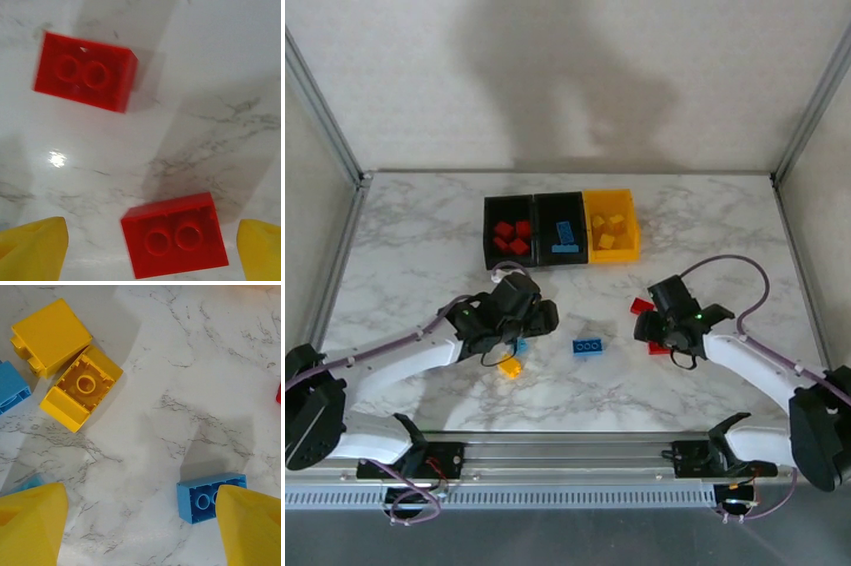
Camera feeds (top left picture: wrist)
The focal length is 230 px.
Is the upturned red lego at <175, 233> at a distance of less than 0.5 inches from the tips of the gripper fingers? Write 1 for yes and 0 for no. 0
